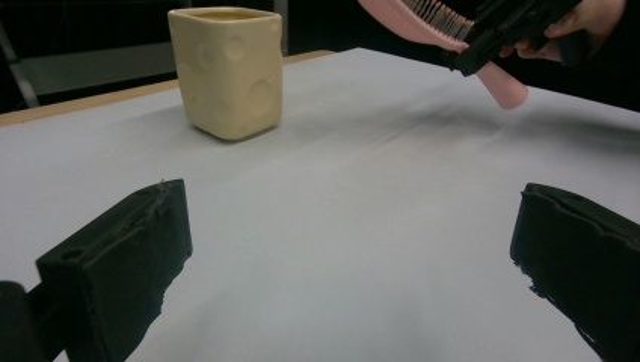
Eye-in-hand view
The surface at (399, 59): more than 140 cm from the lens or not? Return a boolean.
false
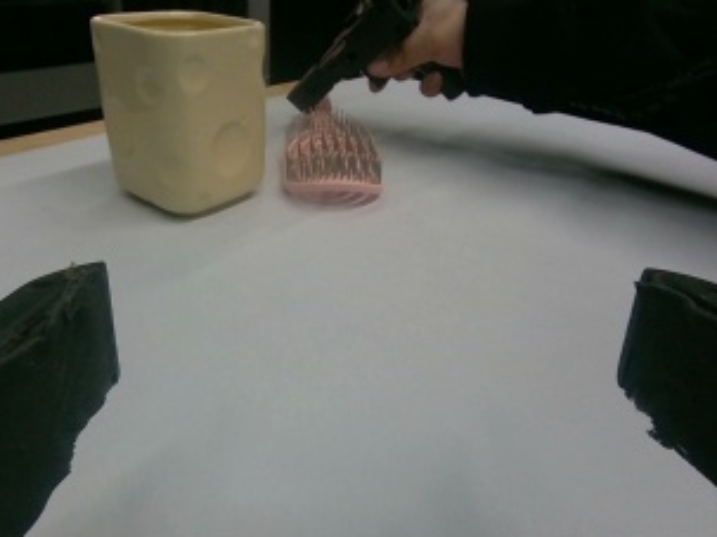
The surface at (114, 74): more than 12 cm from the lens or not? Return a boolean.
true
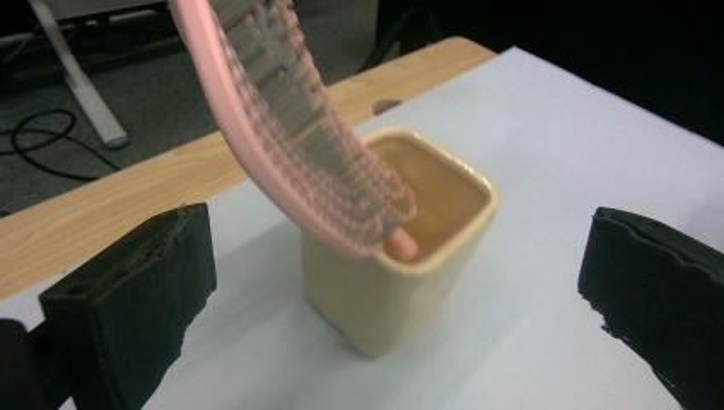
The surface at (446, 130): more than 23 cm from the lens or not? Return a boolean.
true
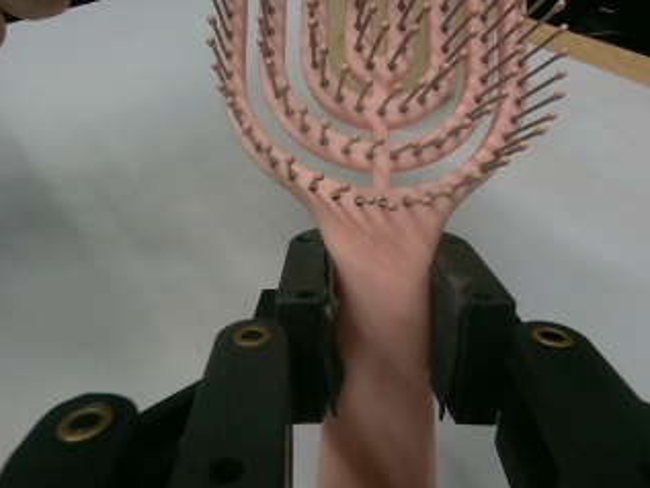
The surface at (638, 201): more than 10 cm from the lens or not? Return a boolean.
true
